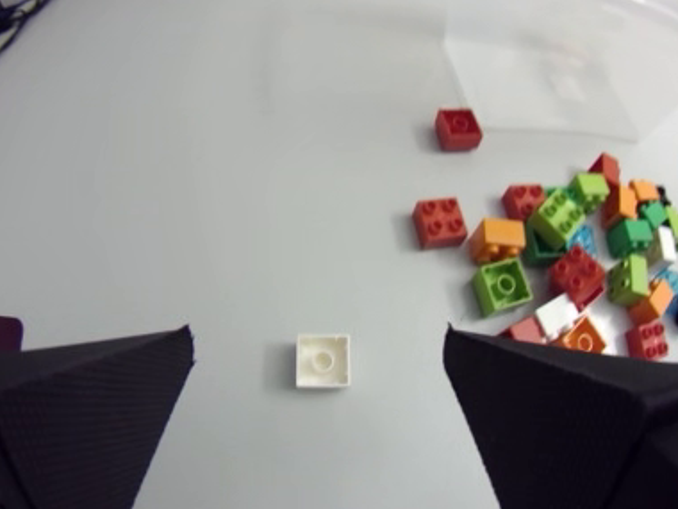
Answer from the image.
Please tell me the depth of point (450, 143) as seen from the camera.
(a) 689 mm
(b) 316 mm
b
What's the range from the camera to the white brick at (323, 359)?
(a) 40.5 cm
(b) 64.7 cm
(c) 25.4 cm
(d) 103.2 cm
c
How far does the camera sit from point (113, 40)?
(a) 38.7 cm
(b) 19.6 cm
a
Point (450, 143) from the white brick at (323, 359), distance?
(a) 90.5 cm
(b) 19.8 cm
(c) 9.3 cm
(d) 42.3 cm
b
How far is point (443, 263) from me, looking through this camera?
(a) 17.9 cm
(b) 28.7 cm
b
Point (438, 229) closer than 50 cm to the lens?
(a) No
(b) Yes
b
